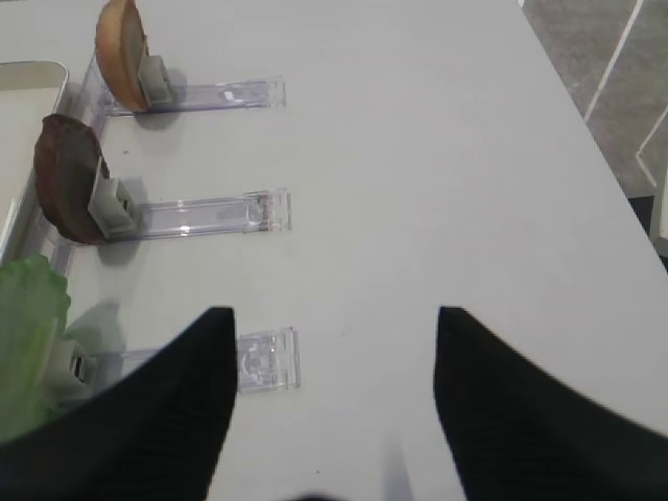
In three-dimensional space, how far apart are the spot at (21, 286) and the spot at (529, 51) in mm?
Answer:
505
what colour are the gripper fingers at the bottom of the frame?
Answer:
The gripper fingers are black.
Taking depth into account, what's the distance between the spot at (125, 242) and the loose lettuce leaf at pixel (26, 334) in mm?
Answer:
123
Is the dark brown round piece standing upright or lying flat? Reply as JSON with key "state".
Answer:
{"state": "upright"}
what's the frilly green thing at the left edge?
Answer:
a lettuce leaf
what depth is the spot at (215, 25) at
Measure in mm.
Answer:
569
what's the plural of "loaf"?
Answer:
loaves
